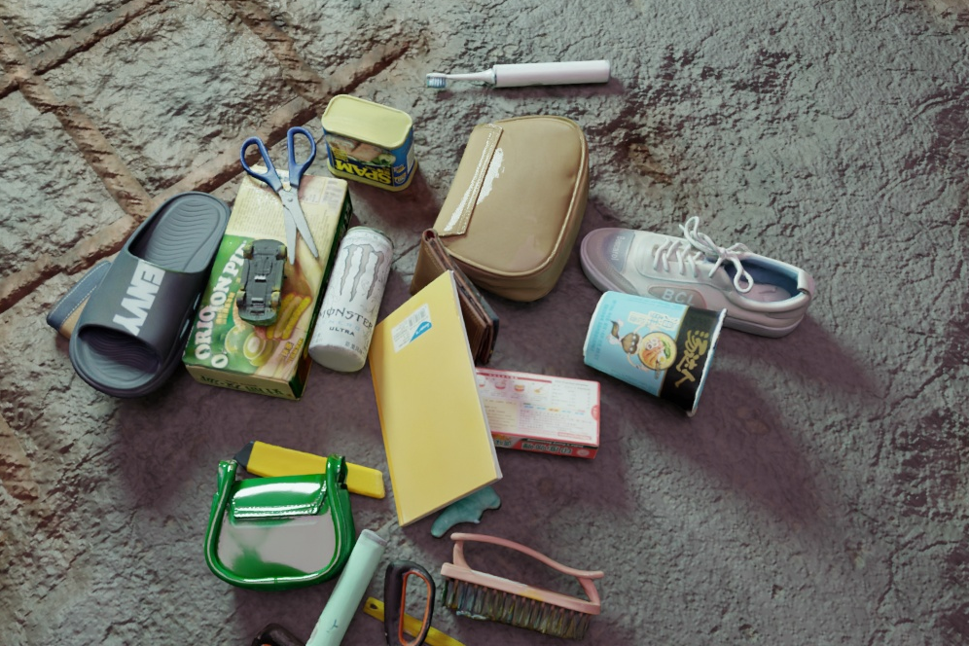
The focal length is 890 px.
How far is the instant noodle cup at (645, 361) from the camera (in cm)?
88.6
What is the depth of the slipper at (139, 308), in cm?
90.0
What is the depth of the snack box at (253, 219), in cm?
93.4
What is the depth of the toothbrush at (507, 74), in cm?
107.3
